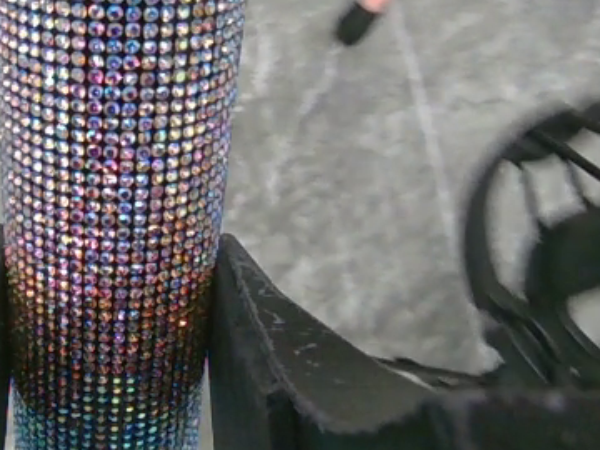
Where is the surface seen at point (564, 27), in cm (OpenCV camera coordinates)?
(18.3, -14.1, 54.5)

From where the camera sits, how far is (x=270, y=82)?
0.442m

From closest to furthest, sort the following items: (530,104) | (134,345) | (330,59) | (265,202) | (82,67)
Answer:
(82,67)
(134,345)
(265,202)
(330,59)
(530,104)

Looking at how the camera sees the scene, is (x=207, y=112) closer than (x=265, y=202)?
Yes

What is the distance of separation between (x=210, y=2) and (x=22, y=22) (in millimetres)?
26

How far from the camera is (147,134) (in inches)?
3.85

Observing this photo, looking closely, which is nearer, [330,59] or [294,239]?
[294,239]

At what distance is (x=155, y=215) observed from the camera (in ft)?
0.344

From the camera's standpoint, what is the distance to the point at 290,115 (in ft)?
1.448

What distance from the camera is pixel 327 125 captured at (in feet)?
1.474

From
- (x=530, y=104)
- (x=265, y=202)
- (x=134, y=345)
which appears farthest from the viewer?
(x=530, y=104)

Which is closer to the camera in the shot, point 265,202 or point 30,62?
point 30,62

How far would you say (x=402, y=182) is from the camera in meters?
0.459

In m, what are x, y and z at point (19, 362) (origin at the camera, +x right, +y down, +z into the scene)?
(-0.046, 0.023, 0.114)

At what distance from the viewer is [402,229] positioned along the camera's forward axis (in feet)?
1.479

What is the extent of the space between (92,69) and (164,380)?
5.6 centimetres

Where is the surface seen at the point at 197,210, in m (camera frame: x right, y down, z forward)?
(-0.016, -0.002, 0.110)

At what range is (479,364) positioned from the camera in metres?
0.448

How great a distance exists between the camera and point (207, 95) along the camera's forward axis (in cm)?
10.2

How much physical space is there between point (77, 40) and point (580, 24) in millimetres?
528

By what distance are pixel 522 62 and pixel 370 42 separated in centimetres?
11.2

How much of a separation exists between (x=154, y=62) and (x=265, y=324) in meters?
0.038

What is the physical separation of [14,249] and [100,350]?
2.2cm
